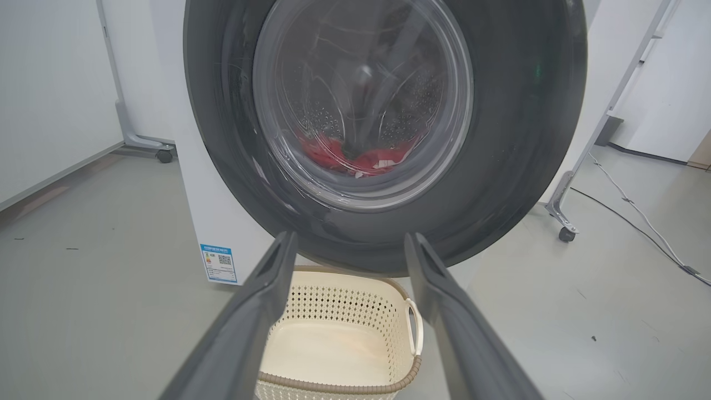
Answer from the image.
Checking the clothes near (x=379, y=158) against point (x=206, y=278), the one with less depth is the clothes near (x=379, y=158).
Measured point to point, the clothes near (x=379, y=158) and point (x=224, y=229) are 31.3 centimetres apart.
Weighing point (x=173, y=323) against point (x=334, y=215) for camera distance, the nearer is point (x=334, y=215).
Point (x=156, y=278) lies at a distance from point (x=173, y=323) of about 12.5 centimetres.
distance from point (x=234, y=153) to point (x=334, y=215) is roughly 17.4 centimetres
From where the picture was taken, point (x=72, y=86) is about 75.4 centimetres away.
